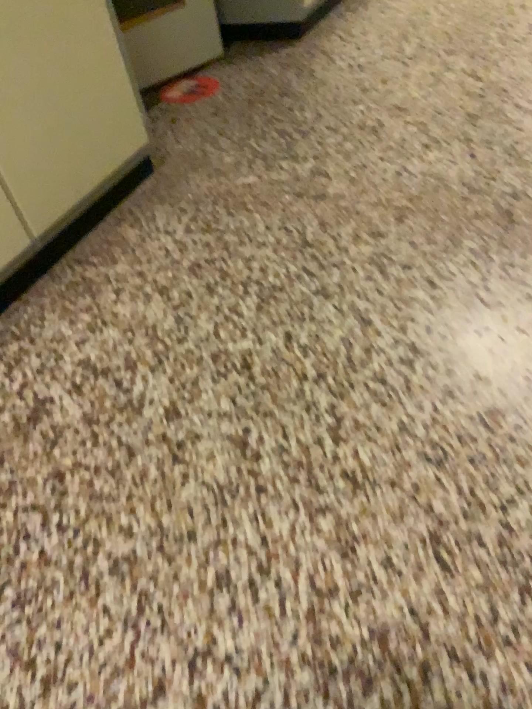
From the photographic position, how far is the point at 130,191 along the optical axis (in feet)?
7.51

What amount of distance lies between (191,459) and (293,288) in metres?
0.63

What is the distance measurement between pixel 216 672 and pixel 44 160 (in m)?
1.50

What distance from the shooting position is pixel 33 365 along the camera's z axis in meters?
1.71

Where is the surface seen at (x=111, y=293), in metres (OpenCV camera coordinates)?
(-0.49, -0.17, 1.89)

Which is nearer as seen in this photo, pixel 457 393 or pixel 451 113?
pixel 457 393

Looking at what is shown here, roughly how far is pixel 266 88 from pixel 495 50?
3.52ft

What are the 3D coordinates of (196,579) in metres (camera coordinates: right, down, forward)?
(-0.14, 0.47, 1.20)

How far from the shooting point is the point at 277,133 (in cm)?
249

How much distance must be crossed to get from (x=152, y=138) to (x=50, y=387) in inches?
55.2

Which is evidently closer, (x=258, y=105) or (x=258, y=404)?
(x=258, y=404)

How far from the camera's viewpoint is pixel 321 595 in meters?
1.14

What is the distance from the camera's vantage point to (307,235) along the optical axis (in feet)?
6.36

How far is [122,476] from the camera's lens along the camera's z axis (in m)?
1.40

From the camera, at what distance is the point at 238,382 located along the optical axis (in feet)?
5.07

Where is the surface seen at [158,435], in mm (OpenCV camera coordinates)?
(-263, 216, 1465)

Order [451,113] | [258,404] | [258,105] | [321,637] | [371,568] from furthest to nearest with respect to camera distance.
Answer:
[258,105] → [451,113] → [258,404] → [371,568] → [321,637]

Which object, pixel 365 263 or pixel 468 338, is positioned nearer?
pixel 468 338

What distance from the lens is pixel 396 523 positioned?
1.21 metres

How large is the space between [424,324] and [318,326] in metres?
0.28

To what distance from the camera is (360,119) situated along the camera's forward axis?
2.47 meters

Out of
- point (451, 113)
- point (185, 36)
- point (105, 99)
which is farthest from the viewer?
point (185, 36)

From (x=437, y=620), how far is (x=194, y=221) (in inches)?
59.0
